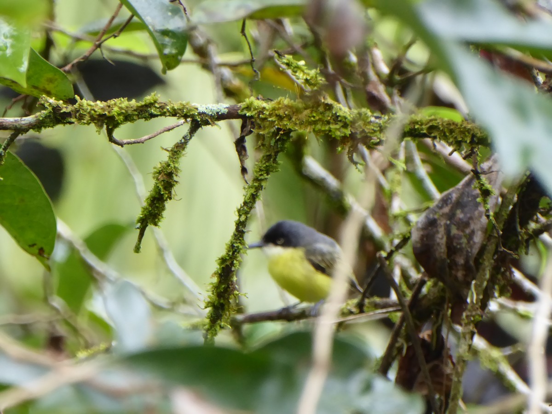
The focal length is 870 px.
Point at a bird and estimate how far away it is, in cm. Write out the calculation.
Position in the image: (301, 259)
Edges: (267, 229), (360, 290)
Size in the image = sqrt((360 - 267)**2 + (290 - 229)**2) = 111 px
True size ~ 8.8 cm
Depth = focal length * true size / size in the image = 870 * 8.8 / 111 = 69.0 cm
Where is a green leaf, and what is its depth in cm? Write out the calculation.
Position in the image: (79, 270)
Edges: (61, 298), (113, 224)
Size in the image = sqrt((113 - 61)**2 + (298 - 224)**2) = 90 px
True size ~ 6.1 cm
Depth = focal length * true size / size in the image = 870 * 6.1 / 90 = 59.0 cm
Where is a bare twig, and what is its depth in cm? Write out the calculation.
Position in the image: (159, 234)
Edges: (118, 148), (201, 313)
Size in the image = sqrt((201 - 118)**2 + (313 - 148)**2) = 185 px
True size ~ 12.8 cm
Depth = focal length * true size / size in the image = 870 * 12.8 / 185 = 60.2 cm
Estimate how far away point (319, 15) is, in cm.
29.8
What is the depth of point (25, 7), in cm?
29.1
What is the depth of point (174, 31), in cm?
43.4
